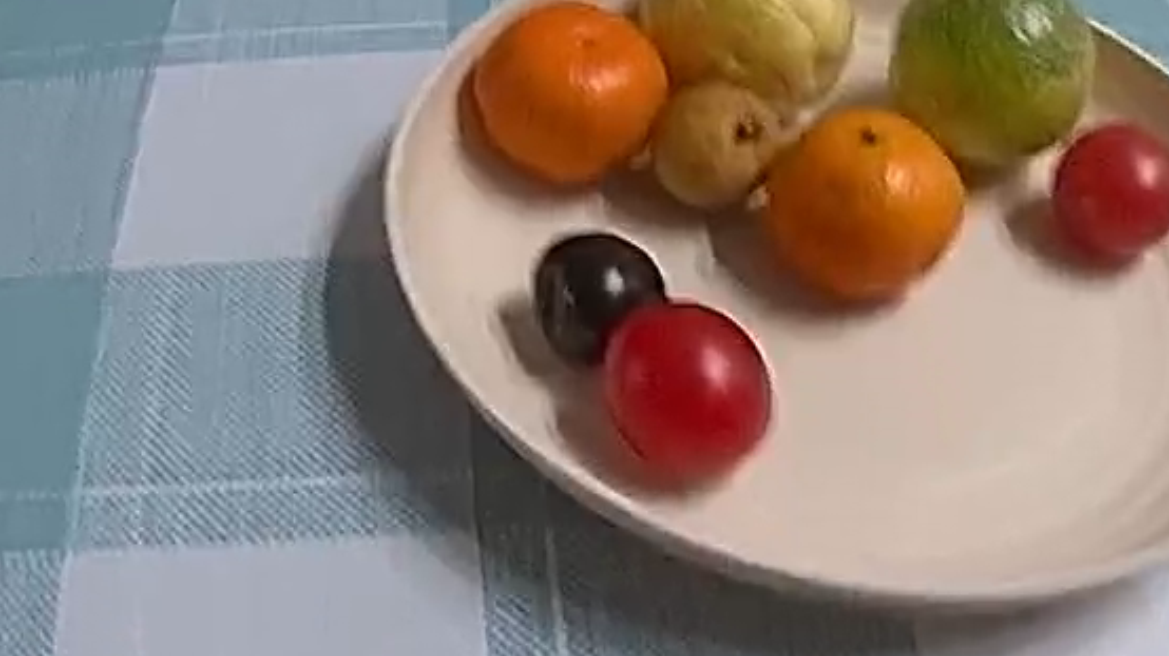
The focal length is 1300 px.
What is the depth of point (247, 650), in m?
0.23
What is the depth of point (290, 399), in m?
0.27
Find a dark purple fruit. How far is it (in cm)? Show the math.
Position in the image: (598, 281)
Edge pixels: (544, 336), (634, 244)
Apparent size = √((634 - 544)² + (336 - 244)²) = 129 px
Real size ≈ 2.6 cm
Distance from the camera = focal length · real size / apparent size = 1300 · 2.6 / 129 = 26.2 cm
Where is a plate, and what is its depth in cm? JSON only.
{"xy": [1007, 433], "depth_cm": 27.7}
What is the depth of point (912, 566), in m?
0.25
